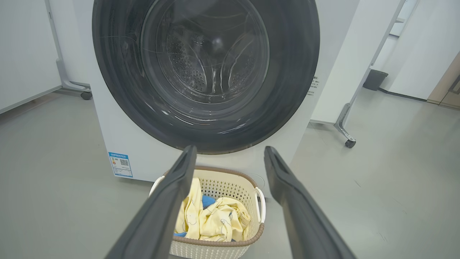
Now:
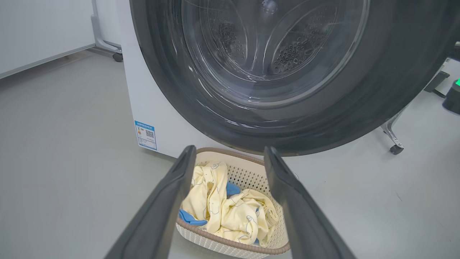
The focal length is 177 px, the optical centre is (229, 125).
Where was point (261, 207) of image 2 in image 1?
[234, 211]
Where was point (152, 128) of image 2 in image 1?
[126, 156]
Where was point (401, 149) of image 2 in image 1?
[354, 142]
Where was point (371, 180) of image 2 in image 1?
[331, 173]
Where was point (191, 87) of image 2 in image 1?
[158, 115]
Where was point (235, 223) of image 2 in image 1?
[212, 229]
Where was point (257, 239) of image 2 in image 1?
[233, 240]
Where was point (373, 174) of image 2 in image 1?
[333, 168]
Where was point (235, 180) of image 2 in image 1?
[210, 192]
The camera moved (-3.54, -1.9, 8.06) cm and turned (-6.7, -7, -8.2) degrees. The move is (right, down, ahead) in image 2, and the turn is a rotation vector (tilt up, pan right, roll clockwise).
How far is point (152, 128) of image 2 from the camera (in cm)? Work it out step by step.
In image 1: (126, 156)
Lens distortion: small
Without the rotation = (126, 156) rotated by (6.7, 7, 8.2) degrees = (152, 121)
Disparity in y = 121 - 128 = -7 px, too small to triangulate
Estimated depth: about 52.6 cm
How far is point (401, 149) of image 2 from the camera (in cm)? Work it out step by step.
In image 1: (354, 142)
Lens distortion: too large to triangulate
Estimated depth: about 92.2 cm
